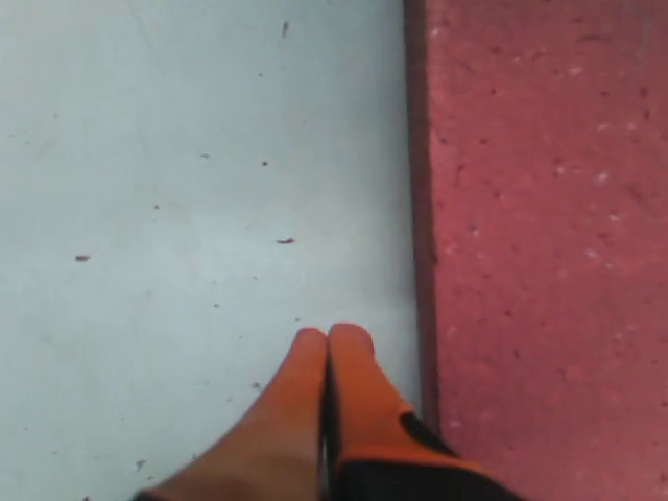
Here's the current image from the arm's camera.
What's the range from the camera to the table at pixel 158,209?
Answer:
16 cm
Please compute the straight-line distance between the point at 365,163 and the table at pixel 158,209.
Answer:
6 cm
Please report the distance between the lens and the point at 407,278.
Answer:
16 cm
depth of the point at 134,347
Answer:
17 cm
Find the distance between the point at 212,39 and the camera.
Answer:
14 cm
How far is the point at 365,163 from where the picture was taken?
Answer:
15 cm
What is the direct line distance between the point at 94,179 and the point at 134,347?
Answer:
6 cm
